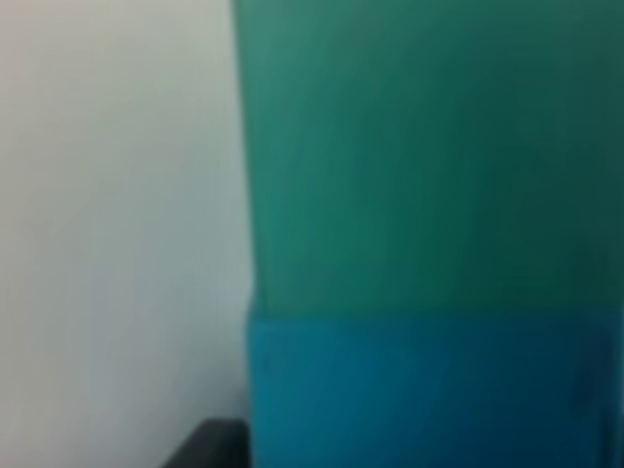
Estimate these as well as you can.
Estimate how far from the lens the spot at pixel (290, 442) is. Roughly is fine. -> 12 centimeters
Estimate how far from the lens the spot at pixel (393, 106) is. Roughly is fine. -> 11 centimeters
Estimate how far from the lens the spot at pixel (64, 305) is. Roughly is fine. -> 13 centimeters
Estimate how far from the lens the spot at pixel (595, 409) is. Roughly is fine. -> 11 centimeters
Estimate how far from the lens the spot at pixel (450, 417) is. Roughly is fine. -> 11 centimeters
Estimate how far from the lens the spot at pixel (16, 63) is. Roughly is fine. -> 12 centimeters
